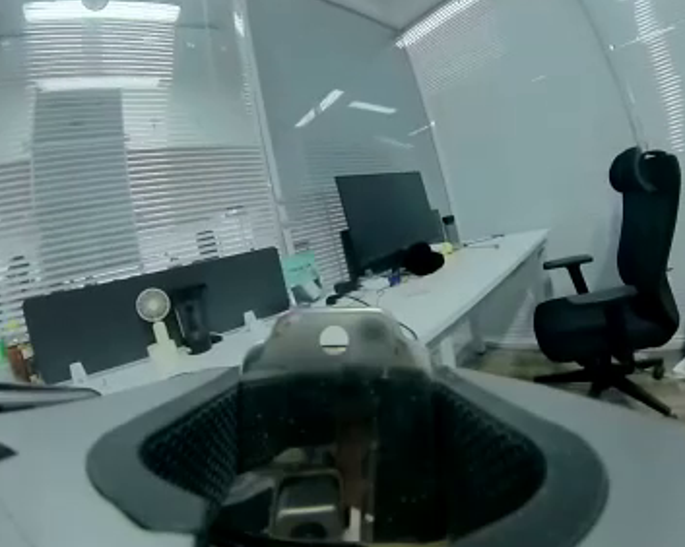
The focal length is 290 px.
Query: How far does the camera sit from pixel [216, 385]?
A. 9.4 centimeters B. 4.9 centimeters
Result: A
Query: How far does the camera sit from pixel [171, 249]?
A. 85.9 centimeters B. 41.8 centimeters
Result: A
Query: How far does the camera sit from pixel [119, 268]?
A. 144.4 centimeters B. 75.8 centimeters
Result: B
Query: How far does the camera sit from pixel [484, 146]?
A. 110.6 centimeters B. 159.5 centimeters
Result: B
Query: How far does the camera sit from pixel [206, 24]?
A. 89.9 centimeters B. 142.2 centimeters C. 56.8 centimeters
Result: A
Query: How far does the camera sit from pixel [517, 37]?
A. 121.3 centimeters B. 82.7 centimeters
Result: A
